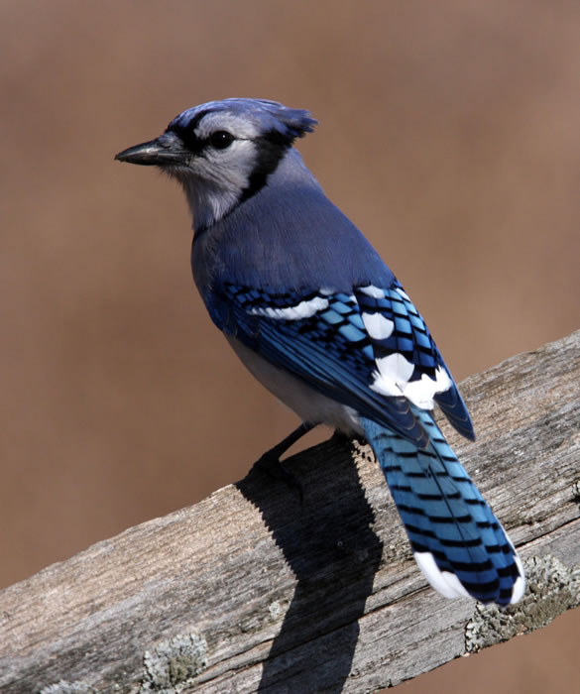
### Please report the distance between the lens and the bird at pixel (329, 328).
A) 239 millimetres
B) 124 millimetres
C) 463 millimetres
C)

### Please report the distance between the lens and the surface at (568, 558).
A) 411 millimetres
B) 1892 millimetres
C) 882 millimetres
A)

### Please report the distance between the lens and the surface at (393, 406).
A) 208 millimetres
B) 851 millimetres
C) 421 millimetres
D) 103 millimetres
C)

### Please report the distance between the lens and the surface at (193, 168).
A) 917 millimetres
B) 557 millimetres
B)

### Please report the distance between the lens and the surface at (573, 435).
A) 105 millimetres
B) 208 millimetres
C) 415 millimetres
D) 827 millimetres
C)

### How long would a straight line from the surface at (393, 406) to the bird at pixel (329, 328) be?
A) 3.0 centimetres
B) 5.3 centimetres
B)

